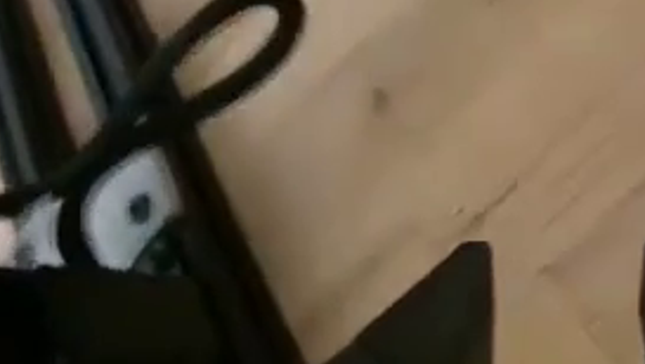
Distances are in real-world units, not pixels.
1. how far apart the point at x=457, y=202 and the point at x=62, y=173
10.9 centimeters
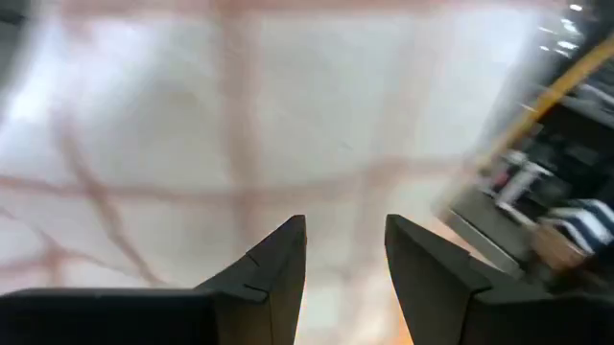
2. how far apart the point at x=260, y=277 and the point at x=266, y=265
0.5 centimeters
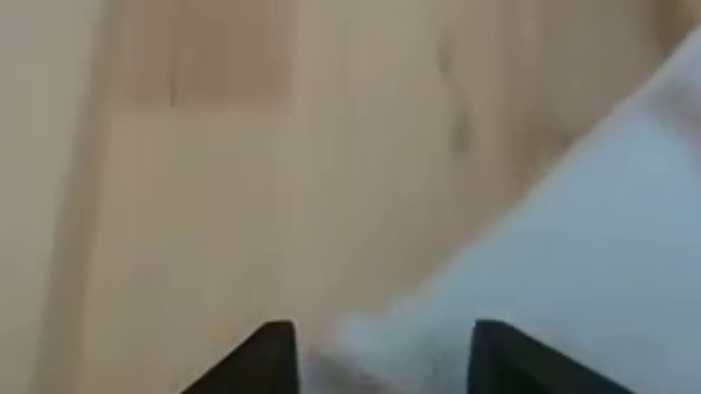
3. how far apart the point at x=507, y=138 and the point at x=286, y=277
5.3 centimeters
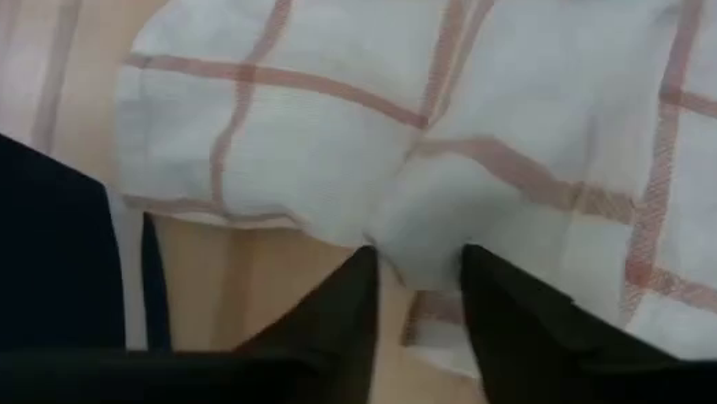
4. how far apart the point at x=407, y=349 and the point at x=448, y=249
6.2 centimeters
